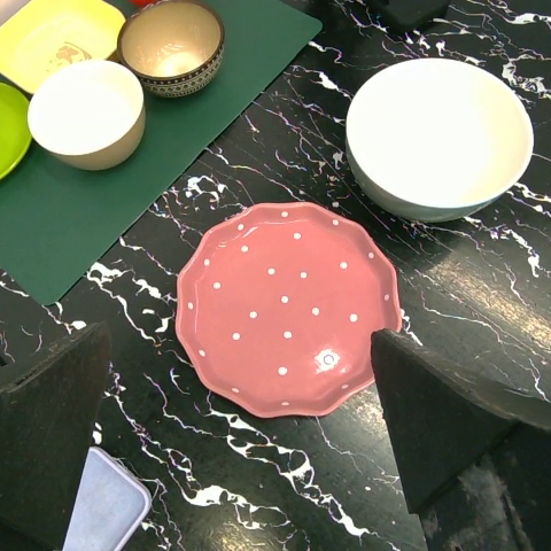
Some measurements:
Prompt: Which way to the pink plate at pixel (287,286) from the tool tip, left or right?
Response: right

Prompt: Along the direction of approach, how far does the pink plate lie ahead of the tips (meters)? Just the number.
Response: 0.179

